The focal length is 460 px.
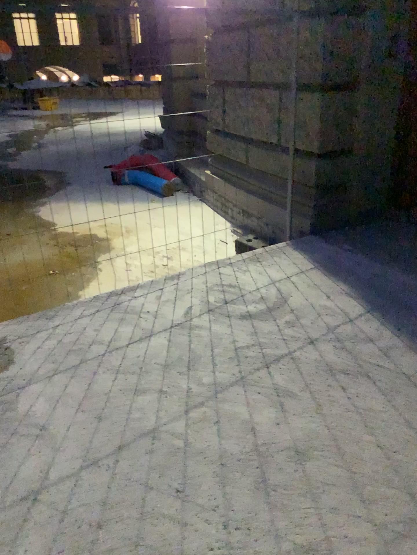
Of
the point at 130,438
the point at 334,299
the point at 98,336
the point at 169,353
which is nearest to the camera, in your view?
the point at 130,438

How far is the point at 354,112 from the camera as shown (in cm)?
367

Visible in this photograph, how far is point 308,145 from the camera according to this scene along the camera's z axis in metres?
3.72

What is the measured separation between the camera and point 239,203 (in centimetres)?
362

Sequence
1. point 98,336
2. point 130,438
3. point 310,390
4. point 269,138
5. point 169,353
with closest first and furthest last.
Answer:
point 130,438
point 310,390
point 169,353
point 98,336
point 269,138

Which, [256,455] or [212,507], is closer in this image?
[212,507]

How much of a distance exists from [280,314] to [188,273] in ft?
2.81

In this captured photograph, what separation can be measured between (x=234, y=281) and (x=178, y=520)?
1.80 m

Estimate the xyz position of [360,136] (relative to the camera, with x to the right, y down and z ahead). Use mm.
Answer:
(1249, -1103, 3768)

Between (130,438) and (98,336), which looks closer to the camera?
(130,438)

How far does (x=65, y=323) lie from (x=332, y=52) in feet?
8.99

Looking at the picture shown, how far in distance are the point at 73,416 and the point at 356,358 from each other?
1396 mm

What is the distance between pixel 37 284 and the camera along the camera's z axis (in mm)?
3818

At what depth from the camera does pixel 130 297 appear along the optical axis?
306 cm

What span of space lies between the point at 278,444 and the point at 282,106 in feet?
8.78

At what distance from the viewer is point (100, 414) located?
2078mm

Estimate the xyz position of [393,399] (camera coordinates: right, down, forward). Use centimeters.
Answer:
(82, 57, 205)

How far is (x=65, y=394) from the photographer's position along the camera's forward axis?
2207 millimetres

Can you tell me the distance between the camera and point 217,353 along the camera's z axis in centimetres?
245

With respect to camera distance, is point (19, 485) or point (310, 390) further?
point (310, 390)

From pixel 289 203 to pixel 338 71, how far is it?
1.07 m

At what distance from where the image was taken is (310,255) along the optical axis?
11.5 feet

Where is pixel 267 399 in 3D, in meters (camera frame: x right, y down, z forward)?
(0.27, 0.58, 2.11)
